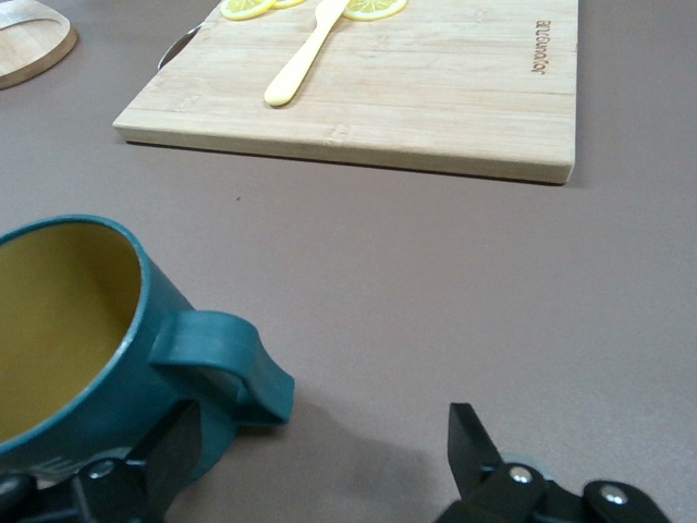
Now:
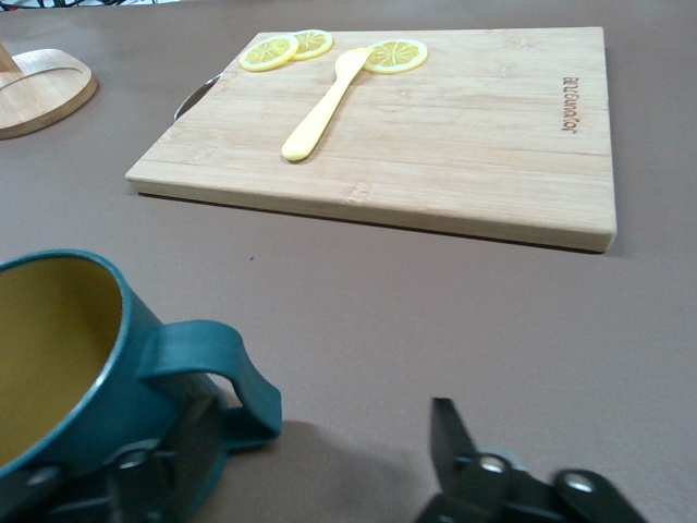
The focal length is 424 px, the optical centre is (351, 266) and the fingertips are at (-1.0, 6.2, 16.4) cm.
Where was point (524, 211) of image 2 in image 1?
[491, 147]
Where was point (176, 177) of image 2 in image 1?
[163, 124]
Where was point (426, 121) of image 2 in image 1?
[403, 65]
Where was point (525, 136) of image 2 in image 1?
[496, 78]
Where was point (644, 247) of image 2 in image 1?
[600, 177]
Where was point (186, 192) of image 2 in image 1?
[173, 138]
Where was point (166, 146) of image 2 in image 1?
[151, 95]
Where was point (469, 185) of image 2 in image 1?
[442, 125]
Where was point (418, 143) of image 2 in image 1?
[395, 86]
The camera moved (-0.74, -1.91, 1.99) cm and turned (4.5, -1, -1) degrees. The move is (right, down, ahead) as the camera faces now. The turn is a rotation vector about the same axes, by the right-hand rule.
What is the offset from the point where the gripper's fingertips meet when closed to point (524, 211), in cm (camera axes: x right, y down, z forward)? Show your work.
In image 1: (491, 147)
Lens distortion: small
Without the rotation = (491, 147) rotated by (-4.5, 1, 1) degrees = (498, 184)
Disparity in y = 184 - 211 = -27 px
Pixels from centre = 184 - 266 = -82 px
Depth = (focal length × move down - pixels from centre × move ahead) / disparity = (424 × (-1.91) - (-82) × 1.99) / (-27) = (-809.84 - (-163.18)) / (-27) = -646.66 / (-27) = 24.0 cm
Right of the camera = (x - centre x) × depth / focal length = (524 - 351) × 24.0 / 424 = 9.8 cm
Down from the camera = (y - centre y) × depth / focal length = (211 - 266) × 24.0 / 424 = -3.1 cm
Offset = (right, down, depth) - fingertips = (9.8, -3.1, 24.0) - (-1.0, 6.2, 16.4) = (10.8, -9.3, 7.6) cm
Would the fingertips close on that exact spot? no
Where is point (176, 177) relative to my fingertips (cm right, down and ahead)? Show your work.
In image 1: (163, 124)
Lens distortion: small
Without the rotation = (163, 124) rotated by (-4.5, 1, 1) degrees = (178, 158)
Disparity in y = 158 - 177 = -19 px
Pixels from centre = 158 - 266 = -108 px
Depth = (focal length × move down - pixels from centre × move ahead) / disparity = (424 × (-1.91) - (-108) × 1.99) / (-19) = (-809.84 - (-214.92)) / (-19) = -594.92 / (-19) = 31.3 cm
Right of the camera = (x - centre x) × depth / focal length = (176 - 351) × 31.3 / 424 = -12.9 cm
Down from the camera = (y - centre y) × depth / focal length = (177 - 266) × 31.3 / 424 = -6.6 cm
Offset = (right, down, depth) - fingertips = (-12.9, -6.6, 31.3) - (-1.0, 6.2, 16.4) = (-11.9, -12.8, 14.9) cm
Would the fingertips close on that exact spot? no
